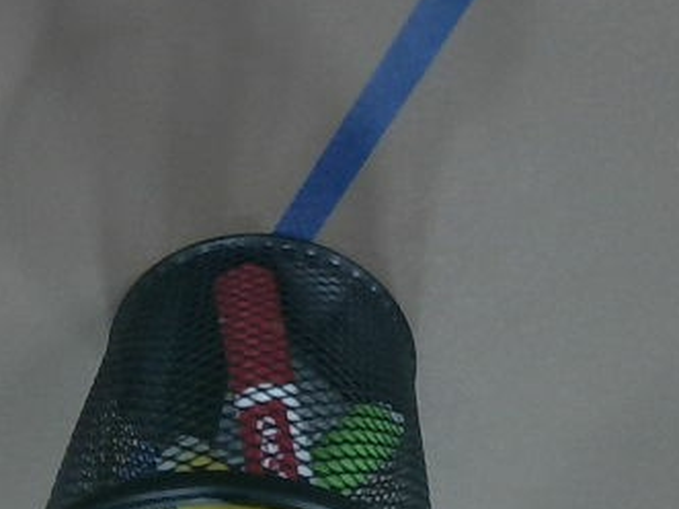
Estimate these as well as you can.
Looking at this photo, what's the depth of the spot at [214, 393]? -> The picture puts the spot at [214, 393] at a depth of 7.4 inches.
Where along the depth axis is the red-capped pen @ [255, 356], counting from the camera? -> In this image, the depth of the red-capped pen @ [255, 356] is roughly 7.9 inches.
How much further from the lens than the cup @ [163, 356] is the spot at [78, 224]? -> The offset in depth of the spot at [78, 224] relative to the cup @ [163, 356] is 1.3 inches.
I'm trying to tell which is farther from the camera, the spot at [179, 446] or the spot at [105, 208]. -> Looking at the spot at [179, 446] and the spot at [105, 208], the one further back is the spot at [105, 208].
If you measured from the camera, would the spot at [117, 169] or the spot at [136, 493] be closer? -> Comparing the spot at [117, 169] and the spot at [136, 493], the smaller distance from the camera belongs to the spot at [136, 493].
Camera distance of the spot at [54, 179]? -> Relative to the camera, the spot at [54, 179] sits at a depth of 9.1 inches.
